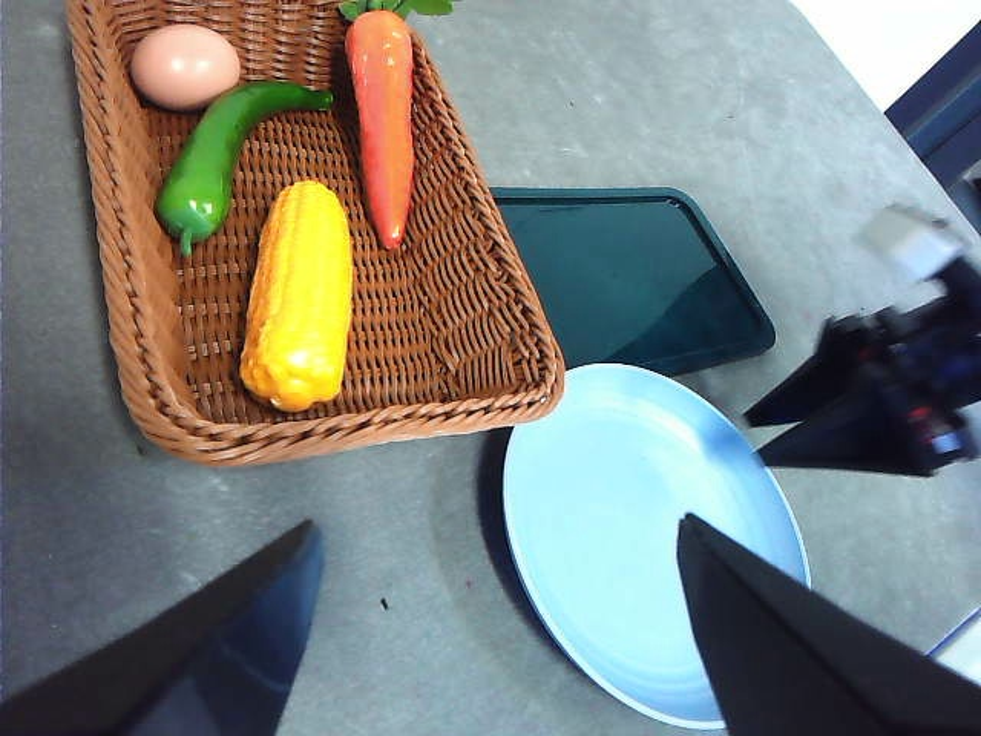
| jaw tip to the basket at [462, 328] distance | 270 mm. |
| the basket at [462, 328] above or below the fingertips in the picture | Above. |
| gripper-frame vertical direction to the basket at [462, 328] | Down. |
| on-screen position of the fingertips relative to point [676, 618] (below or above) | Above. |
